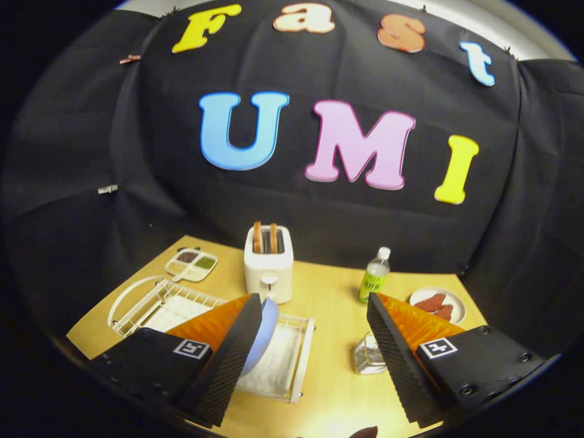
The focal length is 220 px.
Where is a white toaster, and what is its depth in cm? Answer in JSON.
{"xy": [268, 263], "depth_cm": 46.5}
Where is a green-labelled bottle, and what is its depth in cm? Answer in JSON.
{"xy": [375, 275], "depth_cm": 50.0}
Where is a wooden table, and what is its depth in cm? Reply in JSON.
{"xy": [327, 305], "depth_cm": 53.8}
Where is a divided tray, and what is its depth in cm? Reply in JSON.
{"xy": [191, 264], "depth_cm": 59.0}
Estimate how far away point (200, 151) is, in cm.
68.3
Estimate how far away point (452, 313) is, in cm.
48.4
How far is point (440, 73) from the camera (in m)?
0.585
